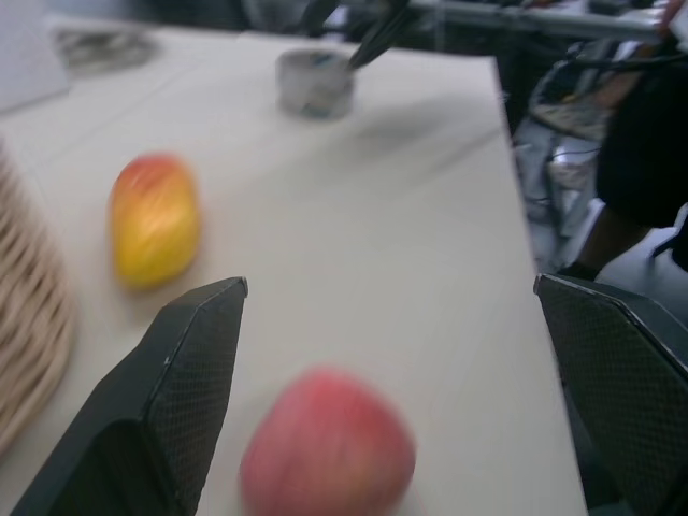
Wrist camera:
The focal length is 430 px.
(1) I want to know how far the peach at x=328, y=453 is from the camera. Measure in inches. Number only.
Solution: 5.2
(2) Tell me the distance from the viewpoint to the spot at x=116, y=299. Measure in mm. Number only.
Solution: 235
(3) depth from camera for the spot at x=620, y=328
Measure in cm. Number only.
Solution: 7.3
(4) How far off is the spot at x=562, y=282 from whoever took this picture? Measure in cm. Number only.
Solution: 9.4
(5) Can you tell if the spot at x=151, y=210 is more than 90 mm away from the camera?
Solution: yes
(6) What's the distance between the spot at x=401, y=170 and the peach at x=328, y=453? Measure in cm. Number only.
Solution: 27.7
